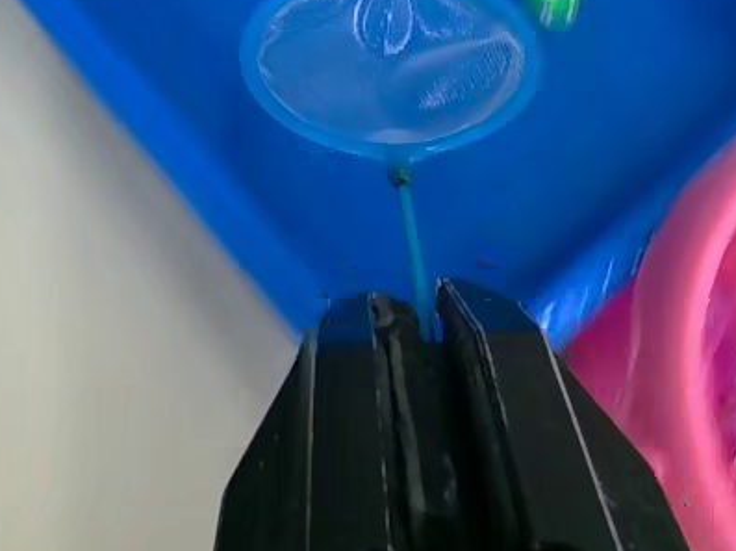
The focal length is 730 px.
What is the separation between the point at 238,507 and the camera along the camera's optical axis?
0.065 meters

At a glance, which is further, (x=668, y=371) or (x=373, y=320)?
(x=668, y=371)

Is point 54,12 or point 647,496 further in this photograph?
point 54,12

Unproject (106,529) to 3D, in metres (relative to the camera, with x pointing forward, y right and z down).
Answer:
(0.220, -0.078, 0.076)

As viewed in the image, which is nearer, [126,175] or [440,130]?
[440,130]

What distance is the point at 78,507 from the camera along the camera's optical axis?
8.74 inches

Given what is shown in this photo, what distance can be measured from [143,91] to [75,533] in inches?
5.21

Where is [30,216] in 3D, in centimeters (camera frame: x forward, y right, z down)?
(24.3, -11.4, -2.0)

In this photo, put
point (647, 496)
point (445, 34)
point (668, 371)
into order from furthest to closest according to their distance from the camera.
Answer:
point (445, 34) → point (668, 371) → point (647, 496)

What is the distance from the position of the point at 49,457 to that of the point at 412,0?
17.4 cm

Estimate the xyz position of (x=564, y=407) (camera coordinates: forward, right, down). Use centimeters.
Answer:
(6.7, 1.8, 1.2)

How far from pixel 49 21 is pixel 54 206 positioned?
0.070 metres

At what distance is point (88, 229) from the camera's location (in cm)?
24.1

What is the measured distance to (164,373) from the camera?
230 mm

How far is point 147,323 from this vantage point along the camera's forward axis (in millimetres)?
234

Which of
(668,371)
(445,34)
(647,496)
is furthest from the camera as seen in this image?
(445,34)

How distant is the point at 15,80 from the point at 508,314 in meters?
0.238

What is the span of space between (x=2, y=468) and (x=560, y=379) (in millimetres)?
210

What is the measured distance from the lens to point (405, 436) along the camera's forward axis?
0.223 feet

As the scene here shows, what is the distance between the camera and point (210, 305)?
23.5 centimetres

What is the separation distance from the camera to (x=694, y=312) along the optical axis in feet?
0.461

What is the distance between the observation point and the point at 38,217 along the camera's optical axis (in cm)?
24.3

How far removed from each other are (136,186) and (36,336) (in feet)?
0.191
